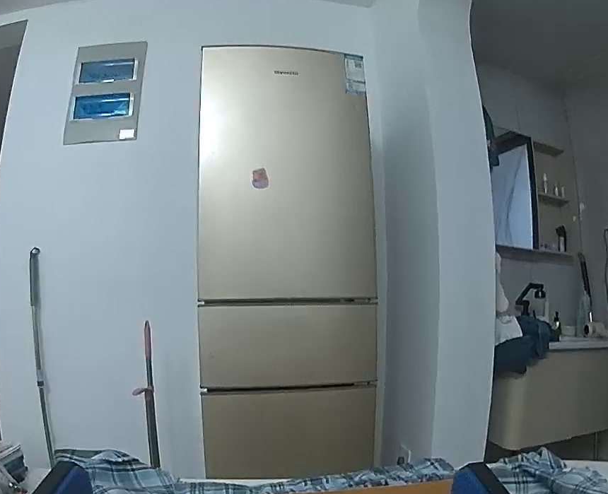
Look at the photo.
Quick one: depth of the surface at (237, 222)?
About 47.8 in from the camera.
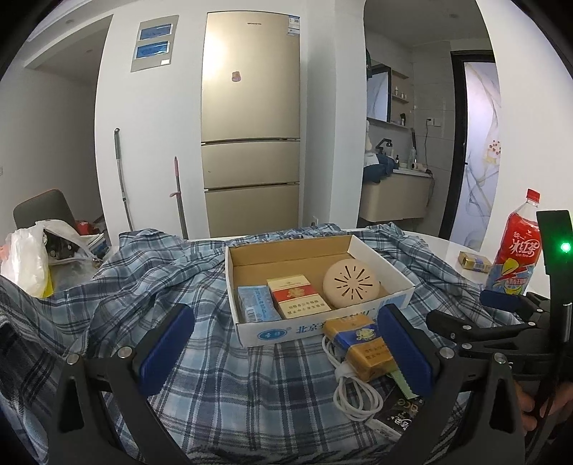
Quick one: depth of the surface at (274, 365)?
About 8.0 in from the camera.
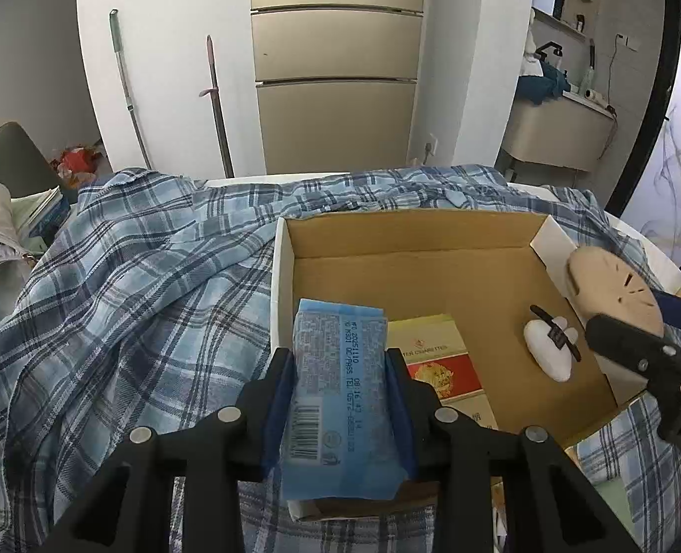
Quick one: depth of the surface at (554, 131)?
About 41.7 in from the camera.
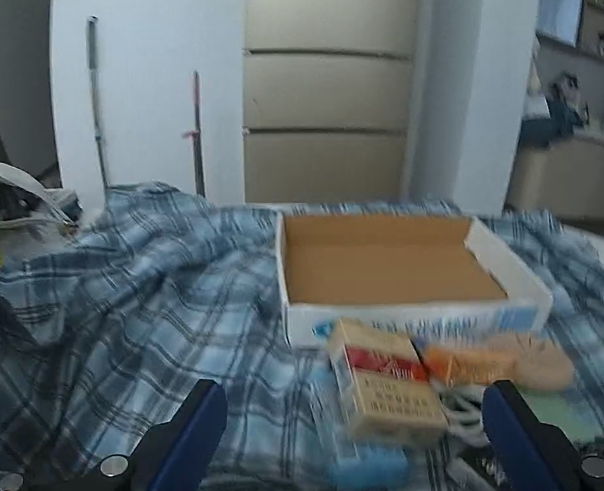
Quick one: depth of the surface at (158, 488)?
About 2.5 in from the camera.
